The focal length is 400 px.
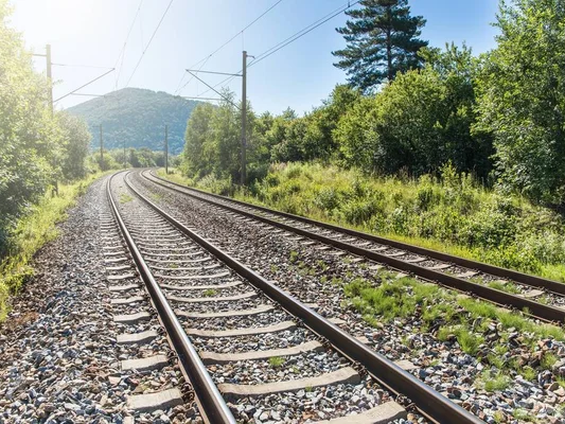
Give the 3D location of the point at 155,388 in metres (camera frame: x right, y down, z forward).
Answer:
(-1.18, 1.63, 3.63)

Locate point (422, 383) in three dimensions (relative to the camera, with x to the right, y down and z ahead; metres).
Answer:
(1.21, 1.48, 3.43)

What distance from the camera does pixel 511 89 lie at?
10.7 meters

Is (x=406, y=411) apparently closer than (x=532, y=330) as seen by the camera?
Yes

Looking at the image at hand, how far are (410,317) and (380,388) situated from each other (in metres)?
2.03

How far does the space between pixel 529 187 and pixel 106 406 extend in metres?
10.7

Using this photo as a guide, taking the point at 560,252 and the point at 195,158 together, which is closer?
the point at 560,252

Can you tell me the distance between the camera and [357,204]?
14112 mm

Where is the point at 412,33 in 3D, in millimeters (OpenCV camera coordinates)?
(11856, -16269, 36183)

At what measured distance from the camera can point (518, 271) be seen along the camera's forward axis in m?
7.30

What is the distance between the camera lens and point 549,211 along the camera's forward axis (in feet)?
34.2

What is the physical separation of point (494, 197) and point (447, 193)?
5.58 ft

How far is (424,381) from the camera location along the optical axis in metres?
3.84

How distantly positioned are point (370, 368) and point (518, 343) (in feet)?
6.37

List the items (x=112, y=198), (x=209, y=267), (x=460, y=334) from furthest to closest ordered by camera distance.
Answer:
(x=112, y=198) > (x=209, y=267) > (x=460, y=334)

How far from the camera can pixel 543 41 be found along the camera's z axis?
9.88m

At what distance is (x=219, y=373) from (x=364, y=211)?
10.5 m

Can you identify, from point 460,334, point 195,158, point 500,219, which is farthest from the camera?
point 195,158

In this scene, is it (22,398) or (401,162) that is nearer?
(22,398)

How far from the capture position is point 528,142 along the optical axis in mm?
10381

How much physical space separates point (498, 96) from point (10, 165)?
12990mm

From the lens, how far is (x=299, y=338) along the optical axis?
186 inches

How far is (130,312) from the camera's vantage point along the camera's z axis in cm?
549
